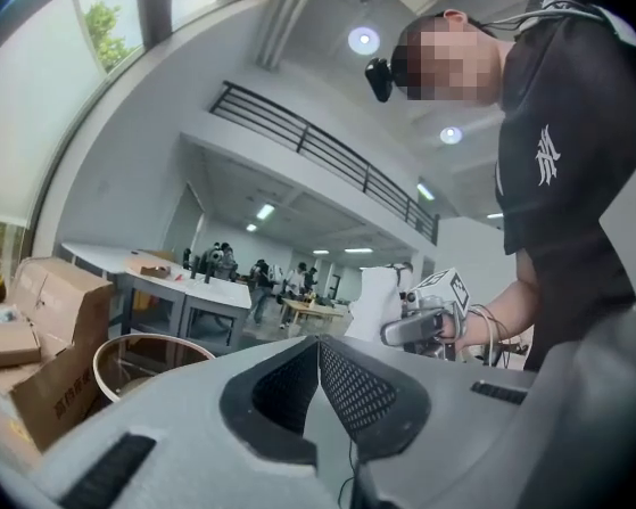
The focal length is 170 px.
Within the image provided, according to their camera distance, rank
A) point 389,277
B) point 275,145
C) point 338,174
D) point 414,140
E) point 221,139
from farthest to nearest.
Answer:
point 414,140, point 338,174, point 275,145, point 221,139, point 389,277

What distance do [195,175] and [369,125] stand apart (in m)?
4.169

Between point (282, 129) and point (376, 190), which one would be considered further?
point (376, 190)

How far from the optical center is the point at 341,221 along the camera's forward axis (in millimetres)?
4266

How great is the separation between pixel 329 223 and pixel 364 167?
1.705 m

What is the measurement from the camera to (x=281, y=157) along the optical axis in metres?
2.399

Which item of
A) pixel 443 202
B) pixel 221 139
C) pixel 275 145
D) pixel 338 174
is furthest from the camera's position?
pixel 443 202

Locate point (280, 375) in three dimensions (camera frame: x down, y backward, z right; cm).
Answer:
(6.0, -7.4, -1.8)

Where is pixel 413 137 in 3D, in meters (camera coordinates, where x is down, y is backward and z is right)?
(-3.154, -3.774, 2.602)

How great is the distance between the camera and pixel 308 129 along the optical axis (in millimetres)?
2815

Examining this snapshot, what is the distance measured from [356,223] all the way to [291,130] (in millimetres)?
2535

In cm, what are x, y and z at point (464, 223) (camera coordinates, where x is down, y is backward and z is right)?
(-84.9, -398.8, 414.4)

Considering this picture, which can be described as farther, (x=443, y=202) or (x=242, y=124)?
(x=443, y=202)

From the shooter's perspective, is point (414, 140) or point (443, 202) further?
point (443, 202)

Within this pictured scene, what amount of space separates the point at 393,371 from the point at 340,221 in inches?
170.69

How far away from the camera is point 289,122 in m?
2.601

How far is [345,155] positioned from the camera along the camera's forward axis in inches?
124.85

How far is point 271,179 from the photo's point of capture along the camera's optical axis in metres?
3.197

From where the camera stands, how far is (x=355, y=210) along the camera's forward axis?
10.157 ft

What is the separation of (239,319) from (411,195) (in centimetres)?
499.2

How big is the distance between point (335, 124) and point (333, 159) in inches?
34.15

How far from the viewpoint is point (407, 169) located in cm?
425.5

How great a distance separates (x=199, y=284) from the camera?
3.647 feet
